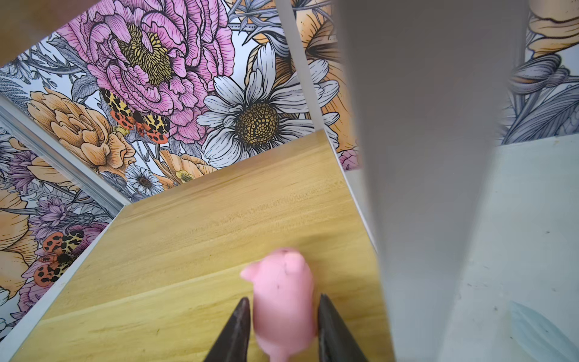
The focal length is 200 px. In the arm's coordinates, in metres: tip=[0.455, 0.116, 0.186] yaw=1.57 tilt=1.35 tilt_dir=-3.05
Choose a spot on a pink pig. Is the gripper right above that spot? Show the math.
Pink pig: pixel (280, 277)
Spot straight below the gripper: (281, 307)
Gap right in the image ≈ 0.007 m
Gap up in the image ≈ 0.004 m
Image right, in the arm's axes = (cos(yaw), sin(yaw)) = (cos(1.57), sin(1.57)) = (0.001, 1.000)
Image up, in the arm's axes = (-sin(yaw), cos(yaw)) = (-1.000, 0.001)
Move = gap right × image right + gap up × image up = 0.007 × (0.001, 1.000) + 0.004 × (-1.000, 0.001) = (-0.004, 0.007) m
New position = tip + move = (0.455, 0.116) + (-0.004, 0.007) = (0.451, 0.123) m
Length of the move = √((-0.004)² + 0.007²) = 0.008 m
Lined up (within 0.02 m)? 0.008 < 0.02, so yes
